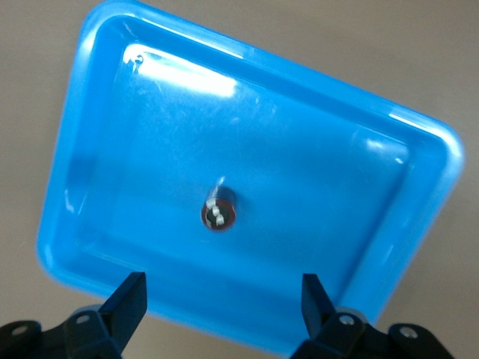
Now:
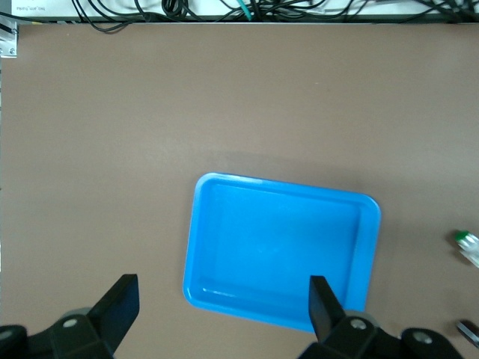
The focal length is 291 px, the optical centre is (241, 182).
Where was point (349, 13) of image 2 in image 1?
out of view
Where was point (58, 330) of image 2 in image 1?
on the gripper
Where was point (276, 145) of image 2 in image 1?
out of view
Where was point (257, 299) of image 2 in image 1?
[186, 283]
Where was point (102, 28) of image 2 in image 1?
out of view
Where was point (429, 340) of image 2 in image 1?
on the gripper
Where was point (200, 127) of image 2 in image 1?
out of view
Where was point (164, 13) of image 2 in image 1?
out of view
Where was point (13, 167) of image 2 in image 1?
out of view
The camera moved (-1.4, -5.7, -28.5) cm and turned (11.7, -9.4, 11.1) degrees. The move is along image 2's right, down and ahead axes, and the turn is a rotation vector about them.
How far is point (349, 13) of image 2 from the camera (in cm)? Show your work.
In image 1: out of view, so can't triangulate
Depth ≈ 51.5 cm
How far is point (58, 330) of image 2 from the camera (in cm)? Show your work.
In image 1: it moves with the camera, so can't triangulate
Depth ≈ 10.1 cm
